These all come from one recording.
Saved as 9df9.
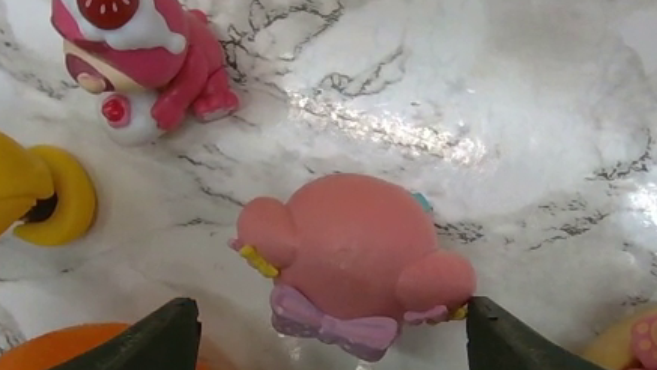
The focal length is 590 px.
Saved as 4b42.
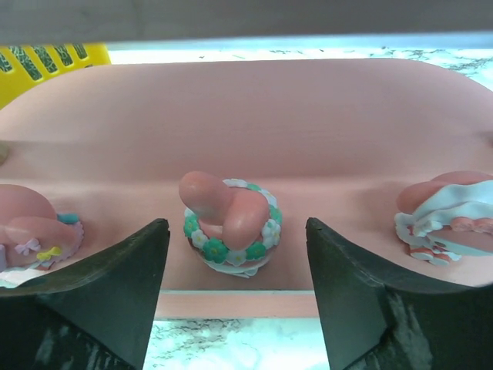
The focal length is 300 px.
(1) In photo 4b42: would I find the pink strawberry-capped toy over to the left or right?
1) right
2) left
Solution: 1
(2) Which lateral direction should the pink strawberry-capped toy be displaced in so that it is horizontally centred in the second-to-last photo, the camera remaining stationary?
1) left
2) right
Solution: 2
